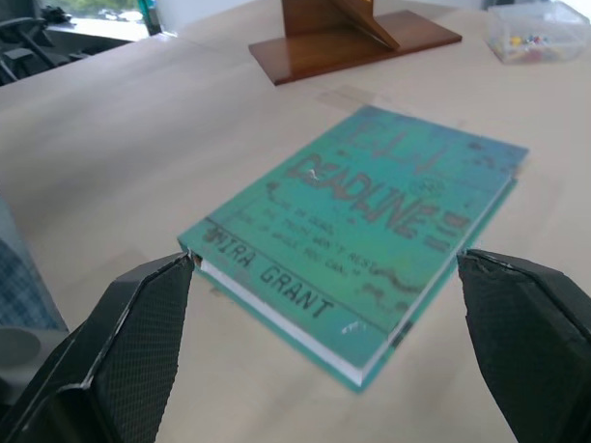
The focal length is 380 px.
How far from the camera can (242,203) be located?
0.952 ft

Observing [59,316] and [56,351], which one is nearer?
[56,351]

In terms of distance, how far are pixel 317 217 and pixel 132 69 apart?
51.8cm

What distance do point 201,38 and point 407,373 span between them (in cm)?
69.2

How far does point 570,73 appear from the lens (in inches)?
16.78

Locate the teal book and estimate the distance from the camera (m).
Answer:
(363,234), 0.251 m

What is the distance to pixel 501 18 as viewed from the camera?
51.7 centimetres

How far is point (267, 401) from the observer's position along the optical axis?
0.676ft

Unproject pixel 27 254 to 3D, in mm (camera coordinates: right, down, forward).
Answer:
(-234, 29, 322)

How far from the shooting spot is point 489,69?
0.46 m

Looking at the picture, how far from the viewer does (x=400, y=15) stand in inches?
24.44

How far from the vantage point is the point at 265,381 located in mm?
215

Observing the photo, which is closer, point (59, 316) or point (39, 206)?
point (59, 316)

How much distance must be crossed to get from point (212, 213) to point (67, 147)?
288mm

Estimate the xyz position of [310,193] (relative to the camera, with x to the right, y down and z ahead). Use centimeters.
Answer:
(1.1, -2.1, 28.8)

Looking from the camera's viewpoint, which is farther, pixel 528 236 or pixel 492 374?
pixel 528 236

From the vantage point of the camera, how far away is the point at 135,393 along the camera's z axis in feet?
0.22
